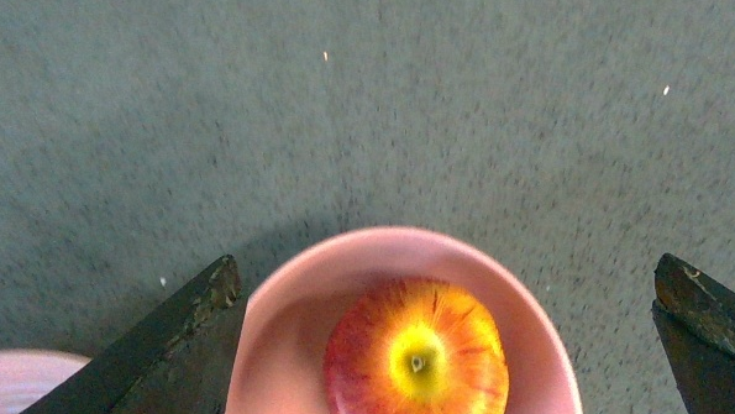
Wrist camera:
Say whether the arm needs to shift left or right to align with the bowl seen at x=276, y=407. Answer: Left.
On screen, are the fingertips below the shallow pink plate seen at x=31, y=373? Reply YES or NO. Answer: NO.
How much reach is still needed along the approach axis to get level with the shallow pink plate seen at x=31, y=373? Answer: 48 mm.
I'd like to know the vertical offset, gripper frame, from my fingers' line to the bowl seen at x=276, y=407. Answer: Down: 117 mm.
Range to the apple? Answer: 167 mm.
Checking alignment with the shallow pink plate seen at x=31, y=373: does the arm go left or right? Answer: Left.
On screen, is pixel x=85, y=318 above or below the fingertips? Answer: Below.
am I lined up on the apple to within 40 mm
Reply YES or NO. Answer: NO.
